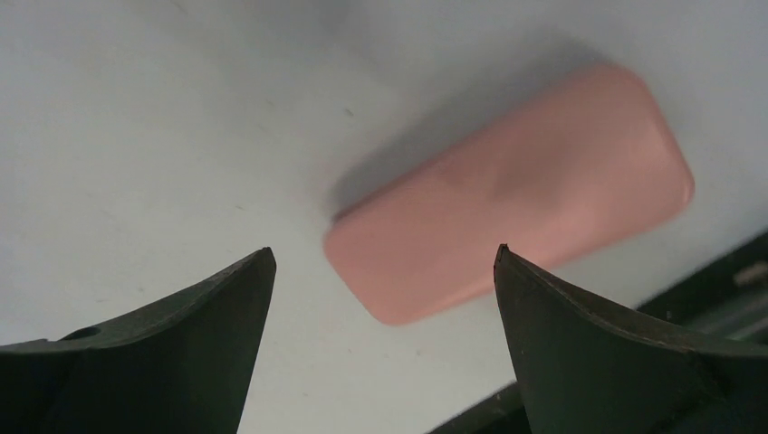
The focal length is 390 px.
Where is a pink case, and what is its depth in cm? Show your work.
Pixel: (563, 180)
Opposite edges: (356, 295), (664, 122)
Size in pixels = √((664 - 356)² + (295 - 122)²) = 353 px
True size ≈ 16.6 cm
Distance = focal length · true size / size in pixels = 390 · 16.6 / 353 = 18.3 cm
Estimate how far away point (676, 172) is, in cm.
16.1
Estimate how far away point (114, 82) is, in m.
0.24
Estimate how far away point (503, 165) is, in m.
0.18
